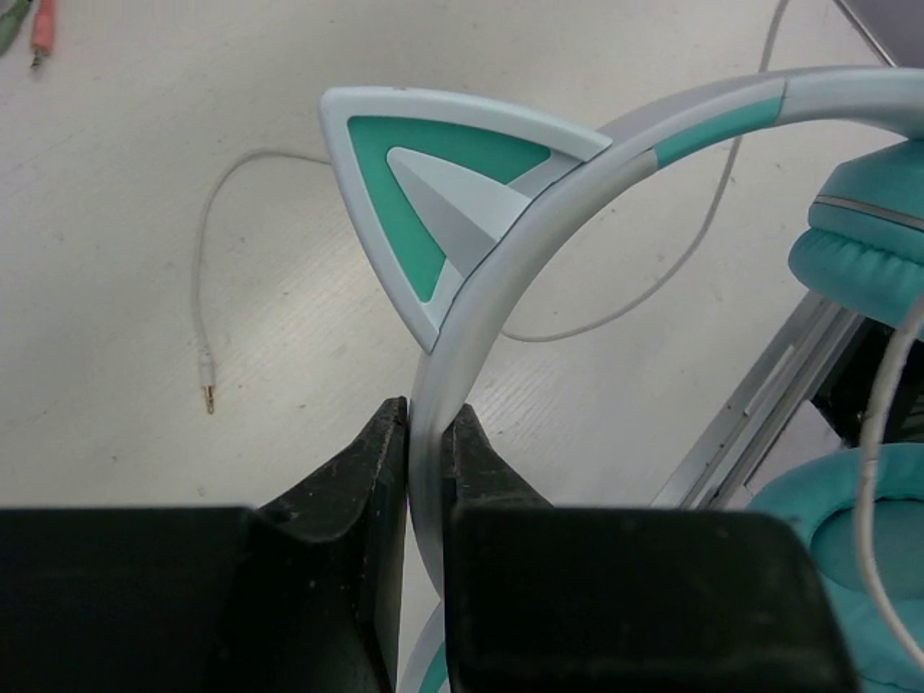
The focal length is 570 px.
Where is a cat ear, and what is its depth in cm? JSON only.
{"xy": [438, 169], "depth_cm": 10.6}
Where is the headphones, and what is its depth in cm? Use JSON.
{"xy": [467, 188], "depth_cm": 10.7}
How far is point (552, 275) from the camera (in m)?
0.38
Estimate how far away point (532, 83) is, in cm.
39.5
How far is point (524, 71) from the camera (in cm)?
39.5
